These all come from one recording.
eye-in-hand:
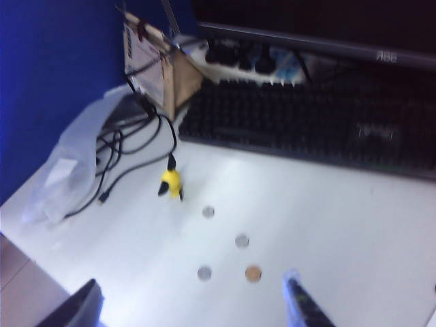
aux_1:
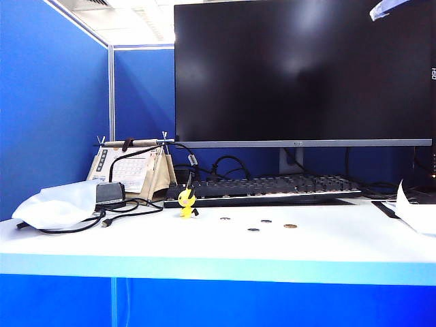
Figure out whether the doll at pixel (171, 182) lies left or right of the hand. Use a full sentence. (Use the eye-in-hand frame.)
The lateral correction needed for the doll at pixel (171, 182) is to the left.
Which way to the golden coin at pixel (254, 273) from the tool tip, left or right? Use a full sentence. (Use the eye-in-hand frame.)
With respect to the fingers, the golden coin at pixel (254, 273) is located on the right.
